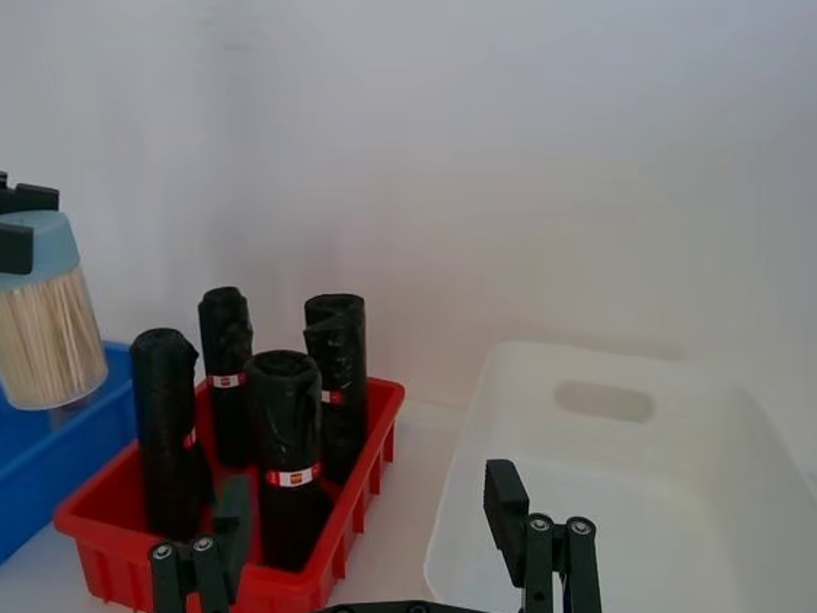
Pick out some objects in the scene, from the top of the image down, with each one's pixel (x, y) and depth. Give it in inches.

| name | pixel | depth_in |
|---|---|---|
| black bag roll | [223, 312] | 17.8 |
| black bag roll | [335, 323] | 16.8 |
| black bag roll | [284, 388] | 13.2 |
| black bag roll | [176, 471] | 15.6 |

